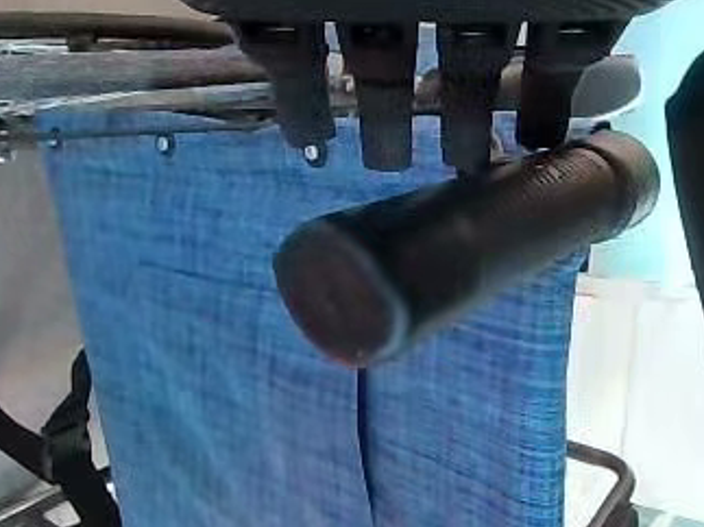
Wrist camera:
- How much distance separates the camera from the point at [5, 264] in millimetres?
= 827
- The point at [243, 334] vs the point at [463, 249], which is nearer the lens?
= point at [463, 249]
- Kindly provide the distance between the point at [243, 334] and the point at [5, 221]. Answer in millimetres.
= 544
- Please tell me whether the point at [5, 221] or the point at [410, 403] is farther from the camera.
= point at [5, 221]
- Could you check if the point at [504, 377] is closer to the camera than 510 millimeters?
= Yes.
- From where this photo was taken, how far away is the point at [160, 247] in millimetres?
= 434
